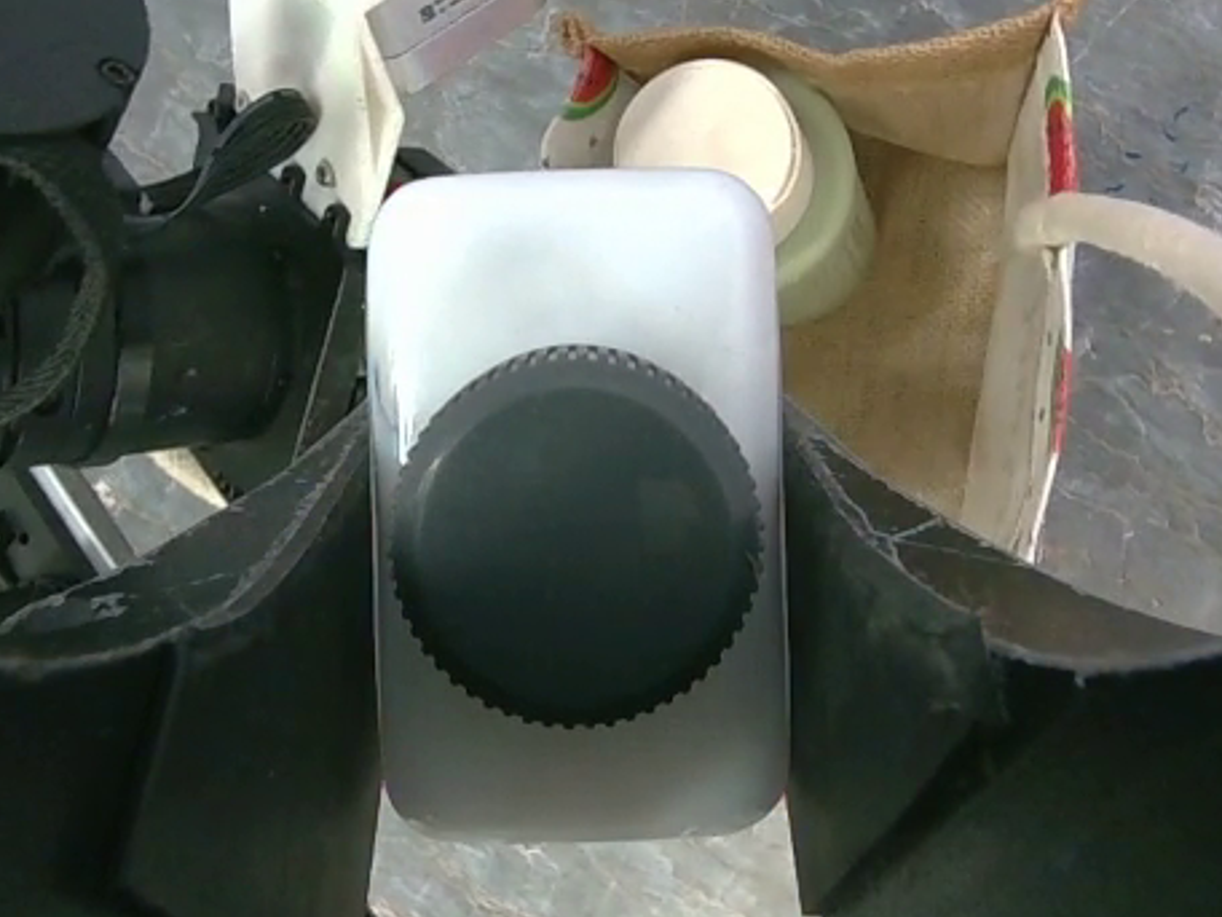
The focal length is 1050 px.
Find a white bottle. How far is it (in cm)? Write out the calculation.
Position in the image: (574, 325)
Opposite edges: (568, 172), (585, 839)
Apparent span = sqrt((585 - 568)^2 + (839 - 172)^2) = 667 px
Real span ≈ 7.8 cm
Depth = focal length * real span / apparent span = 1050 * 7.8 / 667 = 12.3 cm
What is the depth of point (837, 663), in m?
0.10
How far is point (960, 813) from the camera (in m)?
0.07
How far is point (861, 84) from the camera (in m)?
0.27
